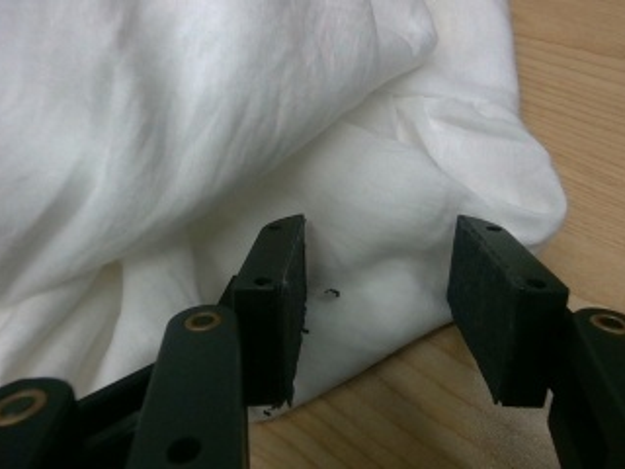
Quick one: depth of the spot at pixel column 278, row 442? Round it.
Measured from the camera, the spot at pixel column 278, row 442 is 10cm away.

Give an estimate of the distance between the spot at pixel column 204, row 120 and the spot at pixel column 620, row 221. Round it.
The distance separating the spot at pixel column 204, row 120 and the spot at pixel column 620, row 221 is roughly 12cm.

Ranking the spot at pixel column 620, row 221 and the spot at pixel column 141, row 260 by distance from the camera, which comes out farther?
Between the spot at pixel column 620, row 221 and the spot at pixel column 141, row 260, the greater distance from the camera belongs to the spot at pixel column 620, row 221.

Give an estimate of the distance between the spot at pixel column 551, row 151 and the spot at pixel column 278, row 442. Round it.
The spot at pixel column 551, row 151 and the spot at pixel column 278, row 442 sit about 12cm from each other.

What is the distance between the camera and the spot at pixel column 215, row 346? Round it.
The spot at pixel column 215, row 346 has a depth from the camera of 6cm.

